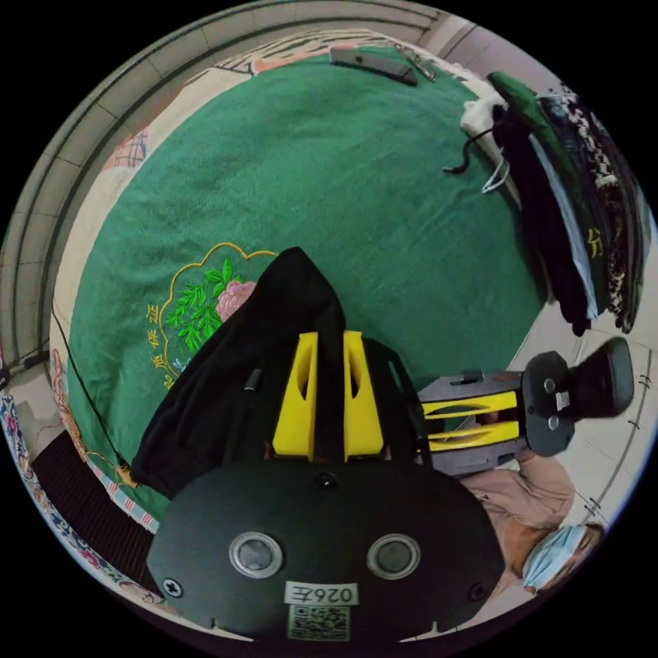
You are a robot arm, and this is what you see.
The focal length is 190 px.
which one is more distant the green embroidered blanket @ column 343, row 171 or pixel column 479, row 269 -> Pixel column 479, row 269
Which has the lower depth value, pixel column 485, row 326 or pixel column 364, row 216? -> Pixel column 364, row 216
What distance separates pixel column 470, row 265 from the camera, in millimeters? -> Roughly 243 millimetres
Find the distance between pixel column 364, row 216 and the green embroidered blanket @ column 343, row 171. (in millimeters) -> Roughly 69 millimetres
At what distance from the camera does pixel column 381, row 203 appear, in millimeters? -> Roughly 211 millimetres
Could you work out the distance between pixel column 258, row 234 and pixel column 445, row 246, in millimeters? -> Roughly 251 millimetres
